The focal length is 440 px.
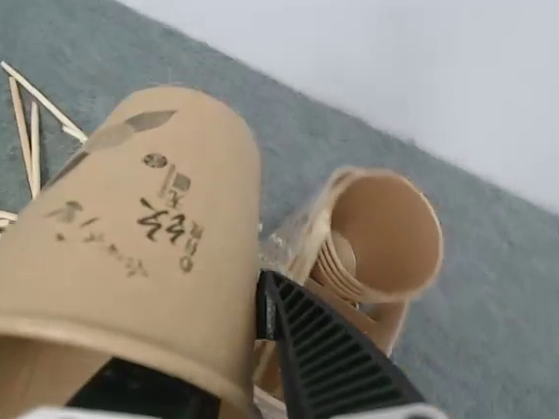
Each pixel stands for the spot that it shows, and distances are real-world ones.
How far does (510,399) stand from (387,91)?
342mm

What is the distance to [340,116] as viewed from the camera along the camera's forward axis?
0.541 m

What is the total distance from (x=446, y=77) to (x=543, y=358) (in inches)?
12.42

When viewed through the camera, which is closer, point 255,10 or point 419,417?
point 419,417

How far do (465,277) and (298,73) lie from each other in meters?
0.296

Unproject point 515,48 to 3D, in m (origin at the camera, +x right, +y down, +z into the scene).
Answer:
(0.219, -0.150, 0.412)

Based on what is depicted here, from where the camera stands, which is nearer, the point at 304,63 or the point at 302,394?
the point at 302,394

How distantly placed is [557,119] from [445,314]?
233 mm

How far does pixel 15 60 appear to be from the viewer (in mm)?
445

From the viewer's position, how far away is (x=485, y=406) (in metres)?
0.431

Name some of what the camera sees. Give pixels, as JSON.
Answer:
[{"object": "held cup", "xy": [138, 239]}, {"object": "basket", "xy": [298, 243]}]

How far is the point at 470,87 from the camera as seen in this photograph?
0.459 metres

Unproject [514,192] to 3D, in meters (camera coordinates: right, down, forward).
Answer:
(0.298, -0.022, 0.565)

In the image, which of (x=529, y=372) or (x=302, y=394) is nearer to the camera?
(x=302, y=394)

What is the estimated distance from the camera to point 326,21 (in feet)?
1.470

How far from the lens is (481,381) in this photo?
44.2 centimetres

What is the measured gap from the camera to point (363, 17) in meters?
0.431

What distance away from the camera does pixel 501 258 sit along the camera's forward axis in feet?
1.700
